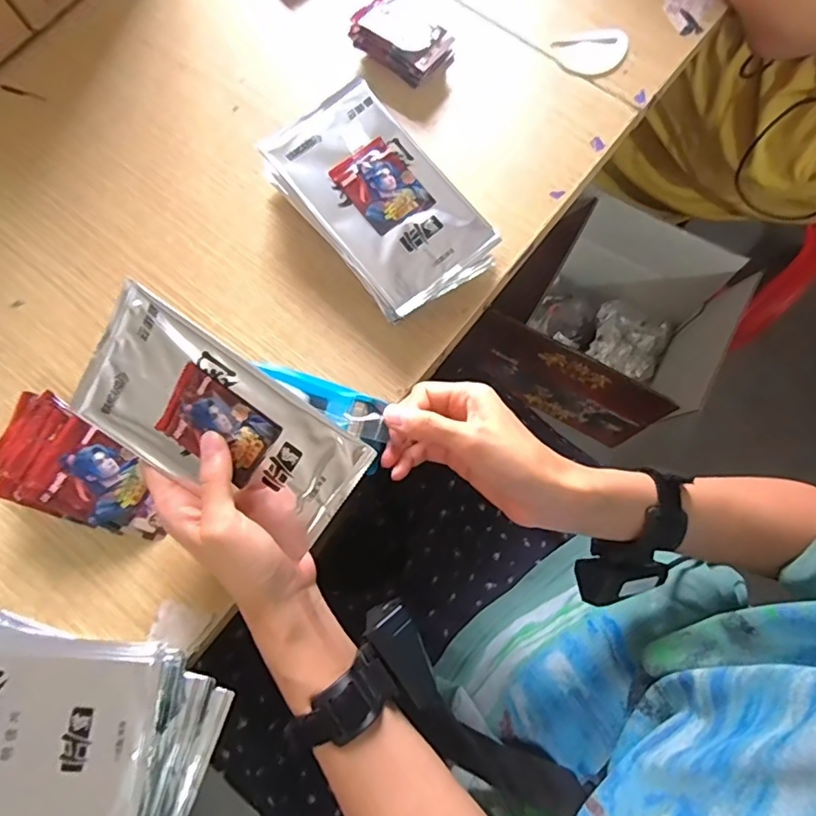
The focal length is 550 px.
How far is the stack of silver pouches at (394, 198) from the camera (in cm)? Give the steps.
Endpoints: (306, 114), (456, 288)
True size ~ 18.7 cm
Apparent size = sqrt((456 - 306)**2 + (288 - 114)**2) = 230 px
Depth = focal length * true size / apparent size = 550 * 18.7 / 230 = 44.7 cm
